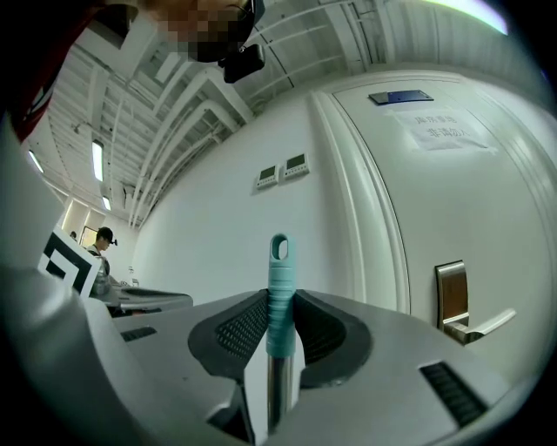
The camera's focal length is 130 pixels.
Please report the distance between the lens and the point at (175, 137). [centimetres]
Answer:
97.3
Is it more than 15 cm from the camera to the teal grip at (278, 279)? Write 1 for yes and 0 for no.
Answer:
0
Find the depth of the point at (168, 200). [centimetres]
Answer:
143.8
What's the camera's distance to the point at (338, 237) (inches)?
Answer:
10.9
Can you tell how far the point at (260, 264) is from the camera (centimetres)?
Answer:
34.9
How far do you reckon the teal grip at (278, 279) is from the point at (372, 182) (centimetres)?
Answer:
31.9
